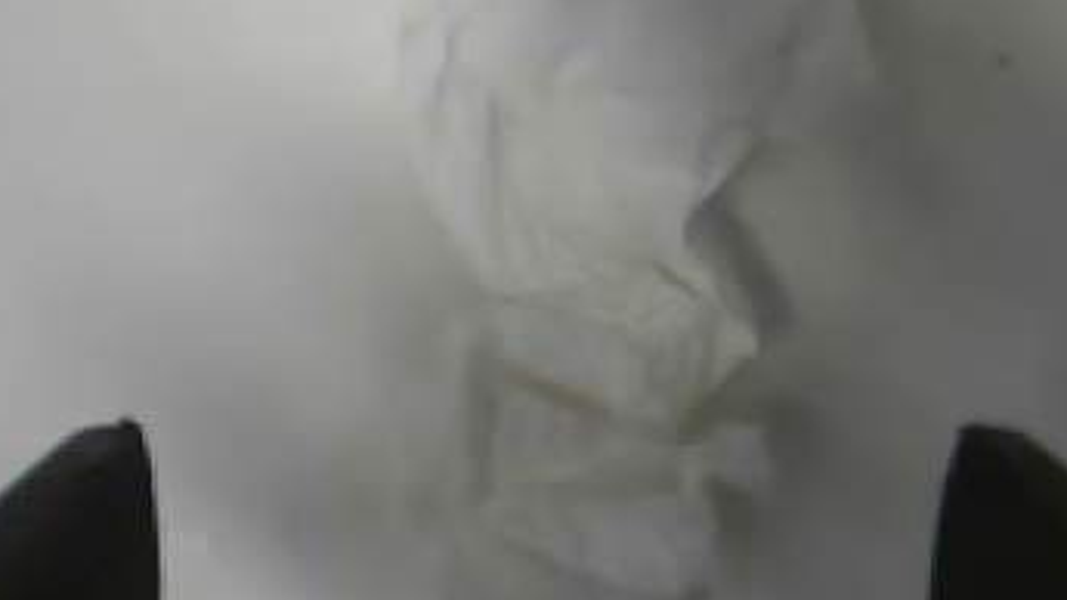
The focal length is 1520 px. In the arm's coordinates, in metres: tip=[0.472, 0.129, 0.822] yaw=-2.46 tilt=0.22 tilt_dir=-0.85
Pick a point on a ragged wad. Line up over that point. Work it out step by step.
Ragged wad: at (629, 221)
Where the gripper would land: (531, 335)
Error right in the picture ~ 0.011 m
Error up in the picture ~ 0.013 m
Picture right, in the arm's axes = (cos(yaw), sin(yaw)) = (cos(-2.46), sin(-2.46)) = (-0.777, -0.630)
Picture up, in the arm's axes = (-sin(yaw), cos(yaw)) = (0.630, -0.777)
Move = error right * picture right + error up * picture up = 0.011 * (-0.777, -0.630) + 0.013 * (0.630, -0.777) = (0.000, -0.017) m
New position = tip + move = (0.472, 0.129) + (0.000, -0.017) = (0.472, 0.112) m
Length of the move = sqrt(0.000**2 + (-0.017)**2) = 0.017 m
Already lined up (within 0.02 m)? 0.017 < 0.02, so yes
